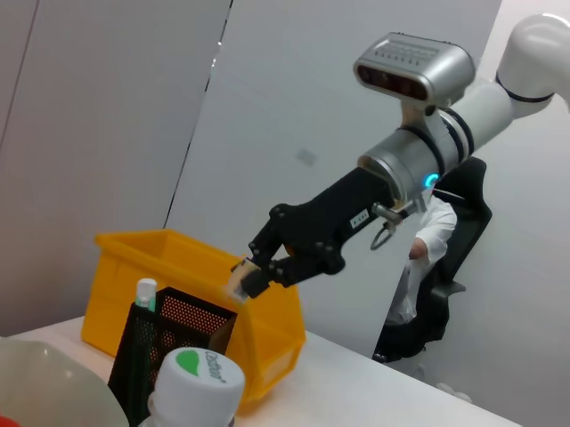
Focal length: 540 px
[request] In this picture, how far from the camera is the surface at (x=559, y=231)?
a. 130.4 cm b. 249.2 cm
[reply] b
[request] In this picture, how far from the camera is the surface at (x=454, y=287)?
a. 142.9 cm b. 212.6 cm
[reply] b
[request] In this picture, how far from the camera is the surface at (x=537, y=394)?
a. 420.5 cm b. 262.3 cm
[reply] b
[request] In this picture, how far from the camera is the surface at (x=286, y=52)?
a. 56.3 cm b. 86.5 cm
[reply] b
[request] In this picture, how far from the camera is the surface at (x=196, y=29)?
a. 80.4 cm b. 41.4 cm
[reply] a
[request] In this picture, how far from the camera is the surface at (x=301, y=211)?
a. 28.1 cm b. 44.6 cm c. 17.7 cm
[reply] b
